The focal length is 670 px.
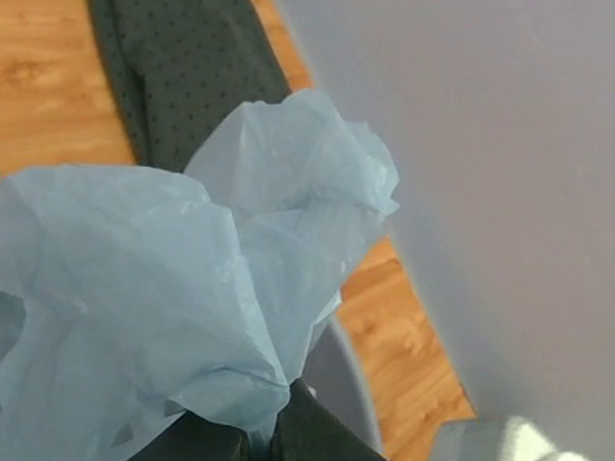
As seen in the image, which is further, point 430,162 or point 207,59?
point 430,162

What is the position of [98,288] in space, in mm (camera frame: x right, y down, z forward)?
(-32, 9, 102)

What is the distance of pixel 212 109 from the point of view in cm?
66.1

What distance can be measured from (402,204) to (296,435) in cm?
78.7

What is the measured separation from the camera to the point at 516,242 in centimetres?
77.5

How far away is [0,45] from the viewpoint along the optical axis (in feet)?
1.90

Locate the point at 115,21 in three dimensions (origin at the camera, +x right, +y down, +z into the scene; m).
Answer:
(-0.187, -0.203, 0.649)

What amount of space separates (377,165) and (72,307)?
0.193 feet

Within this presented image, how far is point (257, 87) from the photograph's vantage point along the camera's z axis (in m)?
0.71

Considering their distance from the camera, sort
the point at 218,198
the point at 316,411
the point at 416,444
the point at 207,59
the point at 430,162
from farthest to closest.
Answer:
the point at 430,162, the point at 416,444, the point at 207,59, the point at 218,198, the point at 316,411

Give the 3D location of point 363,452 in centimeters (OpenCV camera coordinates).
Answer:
(0.7, 2.8, 8.4)

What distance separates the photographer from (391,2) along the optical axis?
80.9cm

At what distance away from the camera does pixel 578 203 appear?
720mm

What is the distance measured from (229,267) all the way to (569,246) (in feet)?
2.29

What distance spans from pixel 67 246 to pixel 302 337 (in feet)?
0.13

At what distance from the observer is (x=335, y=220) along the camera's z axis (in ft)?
0.38

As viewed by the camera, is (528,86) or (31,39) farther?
(528,86)

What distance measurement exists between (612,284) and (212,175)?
0.68m

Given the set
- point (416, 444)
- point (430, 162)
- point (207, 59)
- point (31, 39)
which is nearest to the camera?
point (31, 39)

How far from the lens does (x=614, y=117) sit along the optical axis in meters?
0.68

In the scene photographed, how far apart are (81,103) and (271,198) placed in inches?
21.34

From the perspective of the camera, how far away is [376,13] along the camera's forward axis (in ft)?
2.70

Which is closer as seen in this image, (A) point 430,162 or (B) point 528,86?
(B) point 528,86
